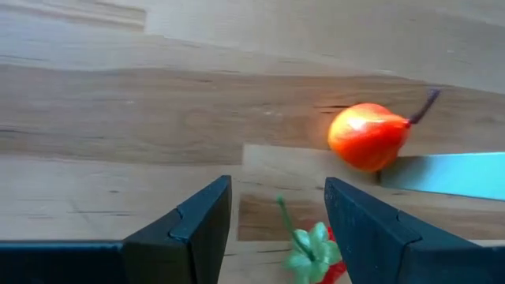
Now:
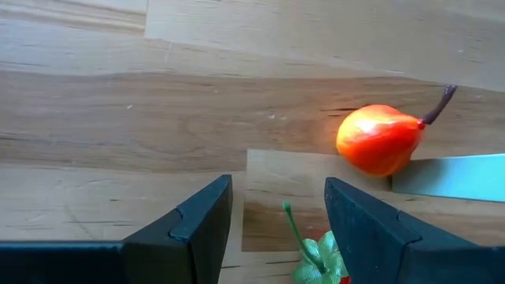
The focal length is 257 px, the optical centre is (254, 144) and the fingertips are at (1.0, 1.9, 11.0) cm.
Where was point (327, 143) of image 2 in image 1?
[320, 139]
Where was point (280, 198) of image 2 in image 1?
[273, 190]
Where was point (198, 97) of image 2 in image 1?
[196, 93]
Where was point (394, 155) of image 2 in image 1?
[382, 152]
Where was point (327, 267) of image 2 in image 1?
[317, 255]
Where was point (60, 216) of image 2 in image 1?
[64, 206]
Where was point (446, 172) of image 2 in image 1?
[431, 169]
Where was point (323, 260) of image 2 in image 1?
[313, 249]
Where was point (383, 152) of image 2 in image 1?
[372, 149]
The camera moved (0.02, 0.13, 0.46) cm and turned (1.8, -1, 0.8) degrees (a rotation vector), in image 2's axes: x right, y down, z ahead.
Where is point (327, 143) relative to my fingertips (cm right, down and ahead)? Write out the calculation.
Same point in image 1: (320, 139)
Lens distortion: small
Without the rotation = (320, 139) rotated by (-1.8, 1, -0.8) degrees = (325, 146)
Shift in y = 146 − 143 = 3 px, too small to triangulate
Depth ≈ 12.0 cm
Right of the camera = (x − centre x) × depth ÷ focal length = (327 − 254) × 12.0 ÷ 257 = 3.4 cm
Down from the camera = (y − centre y) × depth ÷ focal length = (143 − 144) × 12.0 ÷ 257 = 0.0 cm
Offset = (right, down, depth) − fingertips = (3.4, 0.0, 12.0) − (1.0, 1.9, 11.0) = (2.4, -1.9, 1.0) cm
Between the fingers? no
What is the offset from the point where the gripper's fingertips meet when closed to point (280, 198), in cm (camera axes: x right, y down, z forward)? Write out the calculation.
Same point in image 1: (273, 190)
Lens distortion: small
Without the rotation = (273, 190) rotated by (-1.8, 1, -0.8) degrees = (278, 198)
Shift in x = 278 − 280 = -2 px, too small to triangulate
Depth ≈ 11.3 cm
Right of the camera = (x − centre x) × depth ÷ focal length = (280 − 254) × 11.3 ÷ 257 = 1.1 cm
Down from the camera = (y − centre y) × depth ÷ focal length = (198 − 144) × 11.3 ÷ 257 = 2.4 cm
Offset = (right, down, depth) − fingertips = (1.1, 2.4, 11.3) − (1.0, 1.9, 11.0) = (0.1, 0.5, 0.3) cm
Between the fingers? yes
